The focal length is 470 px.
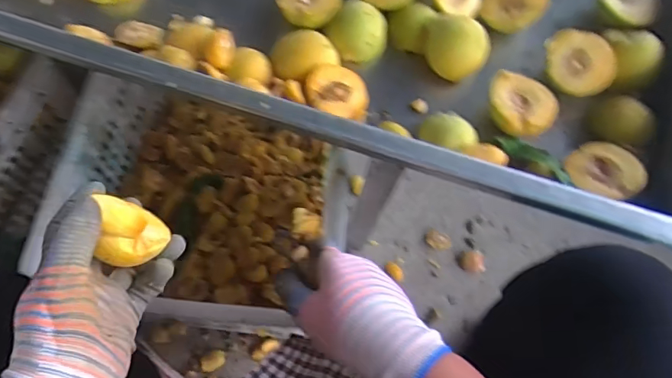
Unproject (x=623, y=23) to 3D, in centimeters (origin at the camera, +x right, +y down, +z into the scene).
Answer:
(28.6, -16.6, 48.6)

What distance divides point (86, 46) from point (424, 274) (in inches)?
25.04

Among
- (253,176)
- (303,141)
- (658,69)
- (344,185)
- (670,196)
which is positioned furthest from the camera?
(303,141)

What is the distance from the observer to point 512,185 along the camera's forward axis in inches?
15.36

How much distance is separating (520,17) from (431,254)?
0.464 meters

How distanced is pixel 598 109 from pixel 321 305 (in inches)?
13.30

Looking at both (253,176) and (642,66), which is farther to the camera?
(253,176)

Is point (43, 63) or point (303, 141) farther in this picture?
point (303, 141)

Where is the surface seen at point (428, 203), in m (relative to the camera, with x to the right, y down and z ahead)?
(0.168, 0.026, 0.877)

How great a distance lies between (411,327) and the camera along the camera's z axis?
1.059 ft

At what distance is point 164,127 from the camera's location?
2.659 feet

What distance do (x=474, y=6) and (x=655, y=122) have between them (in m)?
0.206

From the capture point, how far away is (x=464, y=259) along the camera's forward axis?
33.66 inches

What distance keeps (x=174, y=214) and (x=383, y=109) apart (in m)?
0.367

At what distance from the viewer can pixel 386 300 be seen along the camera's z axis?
33.8 centimetres

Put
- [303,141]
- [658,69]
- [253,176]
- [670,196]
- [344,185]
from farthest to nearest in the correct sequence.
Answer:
[303,141]
[253,176]
[344,185]
[658,69]
[670,196]

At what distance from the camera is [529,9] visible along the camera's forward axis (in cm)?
48.3

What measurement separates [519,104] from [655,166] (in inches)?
5.38

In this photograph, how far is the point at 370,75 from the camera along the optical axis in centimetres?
49.1

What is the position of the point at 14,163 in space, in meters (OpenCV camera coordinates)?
(-0.444, -0.036, 0.630)

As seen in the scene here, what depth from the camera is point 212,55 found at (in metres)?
0.438

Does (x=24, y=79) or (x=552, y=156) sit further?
(x=24, y=79)

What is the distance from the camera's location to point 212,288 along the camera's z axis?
626 millimetres
